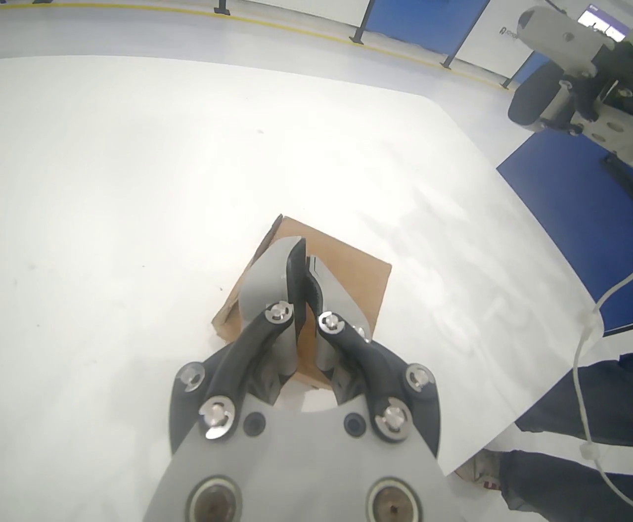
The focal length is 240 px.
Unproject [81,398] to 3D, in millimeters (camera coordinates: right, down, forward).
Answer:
(-149, 91, 144)

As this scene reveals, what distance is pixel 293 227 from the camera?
19.1 centimetres

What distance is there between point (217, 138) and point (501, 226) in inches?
17.77

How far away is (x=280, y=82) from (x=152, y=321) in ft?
1.417

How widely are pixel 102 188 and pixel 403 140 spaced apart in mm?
449

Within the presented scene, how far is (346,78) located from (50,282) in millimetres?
2593

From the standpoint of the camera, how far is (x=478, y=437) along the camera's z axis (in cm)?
20.2

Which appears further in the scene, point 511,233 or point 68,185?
point 511,233

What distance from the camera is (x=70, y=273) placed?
17.8 centimetres

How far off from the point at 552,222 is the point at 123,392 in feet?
2.223

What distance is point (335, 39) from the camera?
2.497 m

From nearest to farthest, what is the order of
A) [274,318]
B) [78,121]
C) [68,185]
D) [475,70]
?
[274,318] < [68,185] < [78,121] < [475,70]

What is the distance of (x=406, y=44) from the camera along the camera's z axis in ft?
8.995

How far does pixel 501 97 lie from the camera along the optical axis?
3.299 metres

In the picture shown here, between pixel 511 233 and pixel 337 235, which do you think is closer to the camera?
pixel 337 235

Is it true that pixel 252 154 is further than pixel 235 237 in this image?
Yes

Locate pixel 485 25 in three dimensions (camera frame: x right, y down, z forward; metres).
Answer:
(2.228, -2.945, 2.632)

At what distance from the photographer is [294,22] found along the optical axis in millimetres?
2318

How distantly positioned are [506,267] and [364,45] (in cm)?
341.2

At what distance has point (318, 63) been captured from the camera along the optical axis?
207.2 cm

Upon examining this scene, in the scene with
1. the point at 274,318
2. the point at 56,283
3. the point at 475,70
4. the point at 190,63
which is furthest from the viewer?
the point at 475,70

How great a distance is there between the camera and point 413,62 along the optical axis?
9.337ft

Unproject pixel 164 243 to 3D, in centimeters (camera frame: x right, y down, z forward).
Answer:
(-12.9, -1.6, 21.1)
